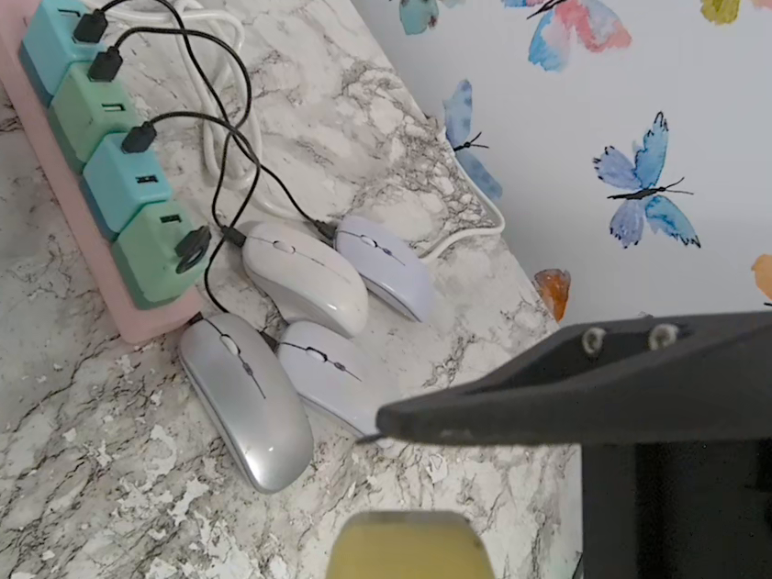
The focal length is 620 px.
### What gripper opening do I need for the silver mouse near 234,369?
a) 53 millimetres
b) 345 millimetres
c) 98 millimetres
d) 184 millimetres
a)

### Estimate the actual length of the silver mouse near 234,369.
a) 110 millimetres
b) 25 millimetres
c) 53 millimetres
a)

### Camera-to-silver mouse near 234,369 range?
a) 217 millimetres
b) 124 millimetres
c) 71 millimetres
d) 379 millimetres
d)

